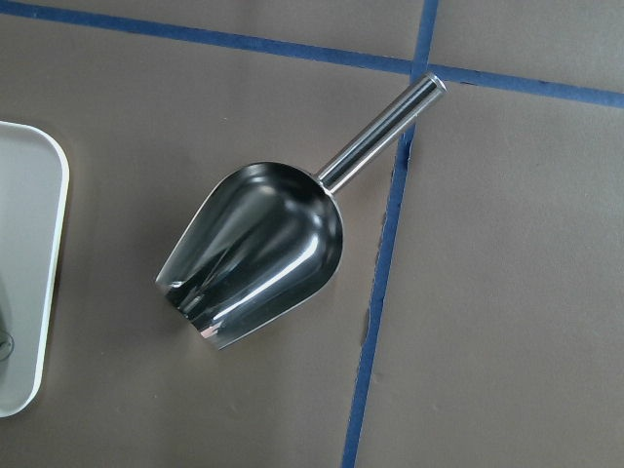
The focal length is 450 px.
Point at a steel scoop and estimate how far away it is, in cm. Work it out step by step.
Pixel: (258, 249)
Opposite edges: (187, 318), (431, 74)
Apparent size = sqrt((431 - 187)^2 + (318 - 74)^2) = 345 px
True size: about 23.5 cm
Depth = focal length * true size / apparent size = 450 * 23.5 / 345 = 30.7 cm
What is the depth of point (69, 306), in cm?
34.7
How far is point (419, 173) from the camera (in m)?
0.327
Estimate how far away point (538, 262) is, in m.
0.327
